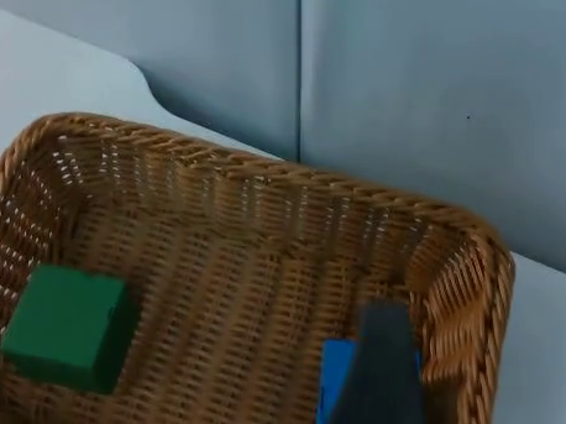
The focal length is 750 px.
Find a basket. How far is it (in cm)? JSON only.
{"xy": [252, 257], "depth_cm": 45.8}
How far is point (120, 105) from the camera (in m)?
0.53
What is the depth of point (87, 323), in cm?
38.5
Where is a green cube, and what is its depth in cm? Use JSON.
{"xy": [71, 329], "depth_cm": 38.3}
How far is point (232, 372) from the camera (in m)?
0.42
